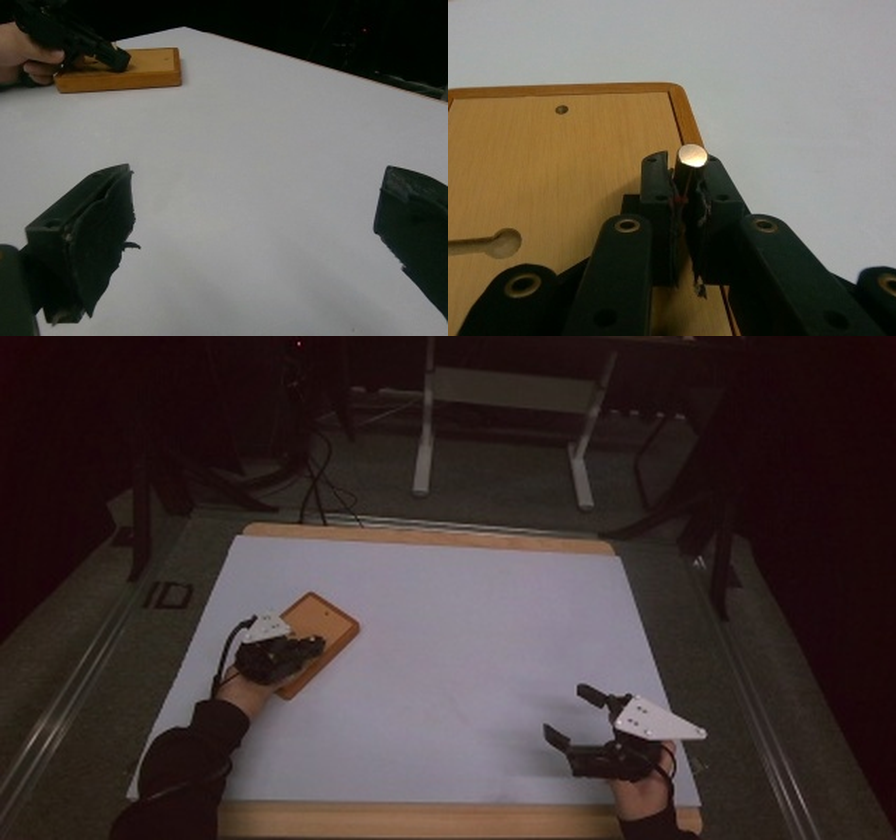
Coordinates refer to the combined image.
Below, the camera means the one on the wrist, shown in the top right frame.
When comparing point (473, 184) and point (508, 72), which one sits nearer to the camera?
point (473, 184)

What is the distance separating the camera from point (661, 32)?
0.782ft

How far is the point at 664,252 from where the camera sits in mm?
74

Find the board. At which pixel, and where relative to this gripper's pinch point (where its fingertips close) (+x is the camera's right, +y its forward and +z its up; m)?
(528, 182), offset (-0.050, -0.013, 0.003)

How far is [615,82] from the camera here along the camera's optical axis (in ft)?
0.634

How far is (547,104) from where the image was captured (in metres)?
0.130

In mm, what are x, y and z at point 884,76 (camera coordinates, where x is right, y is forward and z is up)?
(152, 229, 66)

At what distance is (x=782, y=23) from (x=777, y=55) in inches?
2.27

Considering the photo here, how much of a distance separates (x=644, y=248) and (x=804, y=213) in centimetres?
10.8

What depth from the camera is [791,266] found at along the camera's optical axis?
0.057 m

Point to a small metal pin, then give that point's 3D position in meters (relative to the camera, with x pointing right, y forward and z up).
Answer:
[689, 168], at (0.004, 0.078, 0.000)

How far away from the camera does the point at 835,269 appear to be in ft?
0.413

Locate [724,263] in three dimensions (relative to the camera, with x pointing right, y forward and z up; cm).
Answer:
(1.3, 7.7, -2.4)

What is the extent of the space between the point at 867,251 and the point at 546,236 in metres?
0.130

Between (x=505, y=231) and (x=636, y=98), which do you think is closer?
(x=505, y=231)

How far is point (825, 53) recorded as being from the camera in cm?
24.2

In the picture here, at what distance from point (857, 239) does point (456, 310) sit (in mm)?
152

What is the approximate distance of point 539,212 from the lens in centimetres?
9.6

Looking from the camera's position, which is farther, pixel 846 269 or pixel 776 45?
pixel 776 45
